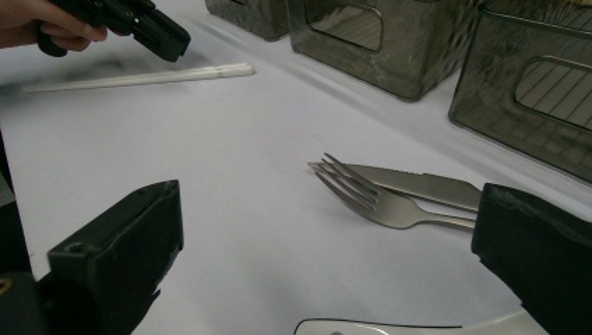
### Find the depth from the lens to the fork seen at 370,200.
17.6 centimeters.

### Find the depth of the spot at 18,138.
26.8 centimeters.

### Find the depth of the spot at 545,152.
17.7 centimeters.

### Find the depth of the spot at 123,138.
24.8 centimeters.

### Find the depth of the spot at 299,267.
15.6 centimeters.

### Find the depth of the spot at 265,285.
15.1 centimeters.

